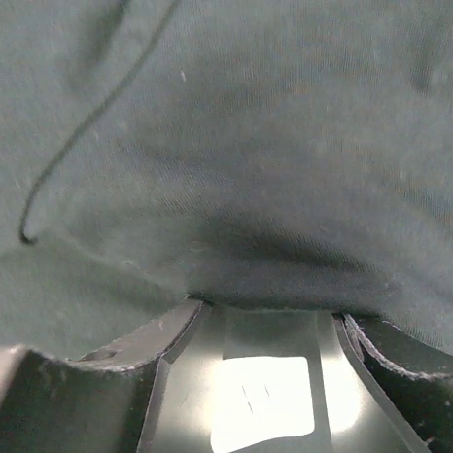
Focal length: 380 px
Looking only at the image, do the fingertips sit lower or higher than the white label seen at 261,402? Higher.
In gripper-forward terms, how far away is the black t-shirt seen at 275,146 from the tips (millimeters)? Roughly 17 millimeters.
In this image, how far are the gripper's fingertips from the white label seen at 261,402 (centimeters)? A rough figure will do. Roughly 7 centimeters.
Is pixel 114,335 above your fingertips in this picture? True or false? False.
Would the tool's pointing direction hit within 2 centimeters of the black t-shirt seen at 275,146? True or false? False.
